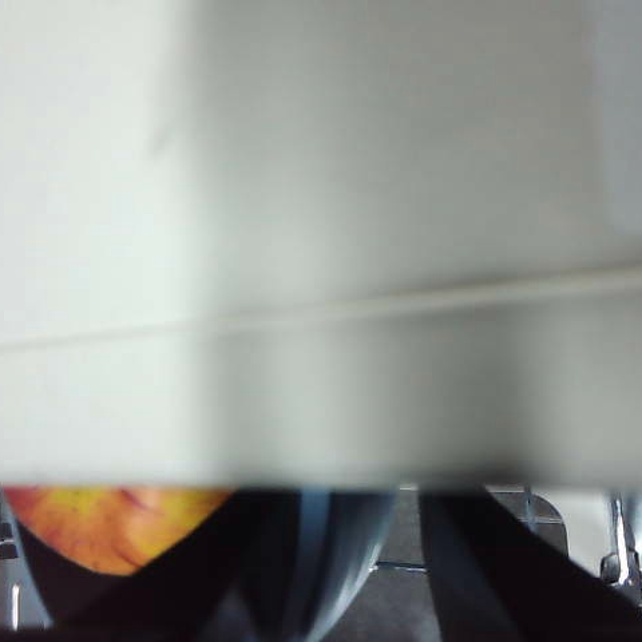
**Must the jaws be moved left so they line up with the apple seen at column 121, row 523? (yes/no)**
Yes

